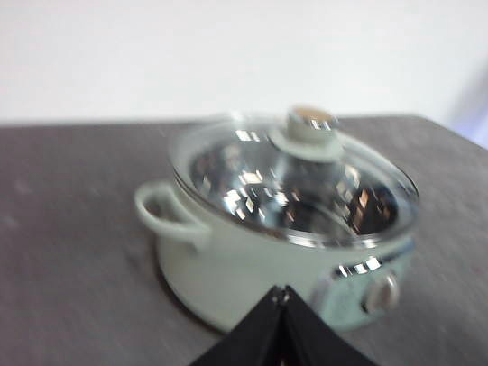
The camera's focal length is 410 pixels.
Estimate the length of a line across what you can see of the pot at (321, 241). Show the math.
Physical size ≈ 23.6 cm
Edges: (140, 219), (415, 219)
Apparent size = 415 − 140 = 275 px
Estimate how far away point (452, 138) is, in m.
1.04
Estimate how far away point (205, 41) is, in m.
0.72
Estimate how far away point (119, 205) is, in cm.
50.8
